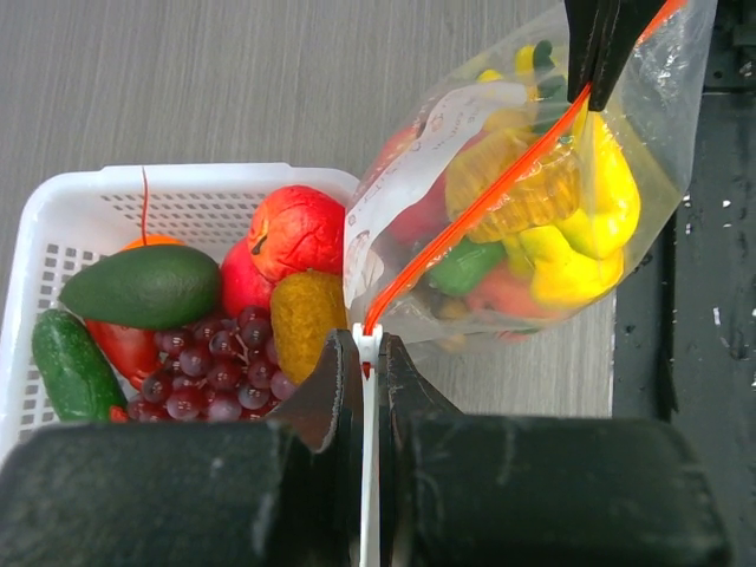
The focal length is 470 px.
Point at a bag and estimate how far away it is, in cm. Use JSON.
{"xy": [508, 207], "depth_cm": 18.3}
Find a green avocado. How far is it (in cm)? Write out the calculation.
Pixel: (161, 286)
Endpoints: (64, 287), (220, 287)
Apparent size = 220 − 64 = 156 px
Real size ≈ 9.7 cm
Depth = focal length × real size / apparent size = 470 × 9.7 / 156 = 29.2 cm
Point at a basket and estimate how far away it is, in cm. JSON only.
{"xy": [79, 217], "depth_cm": 35.3}
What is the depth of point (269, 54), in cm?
43.9
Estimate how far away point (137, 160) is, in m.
0.447
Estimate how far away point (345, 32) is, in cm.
43.0
